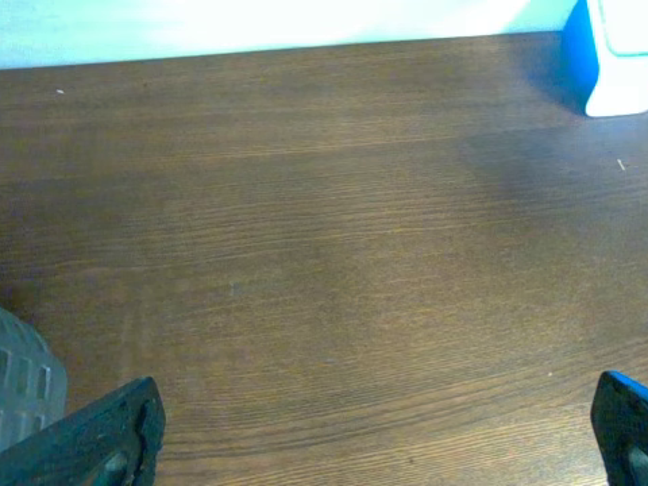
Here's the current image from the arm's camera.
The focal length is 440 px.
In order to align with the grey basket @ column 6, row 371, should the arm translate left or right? left
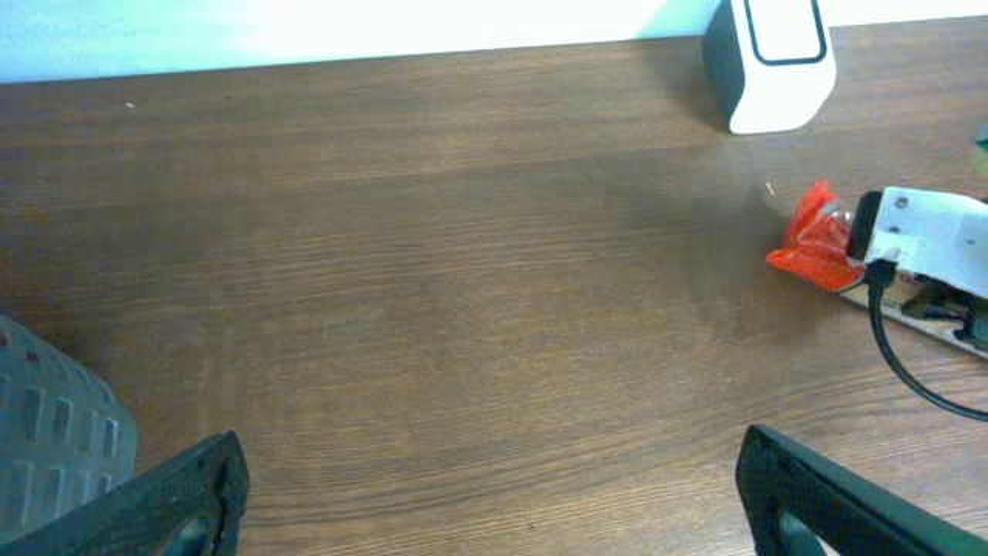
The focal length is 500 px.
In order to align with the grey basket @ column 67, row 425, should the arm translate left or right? left
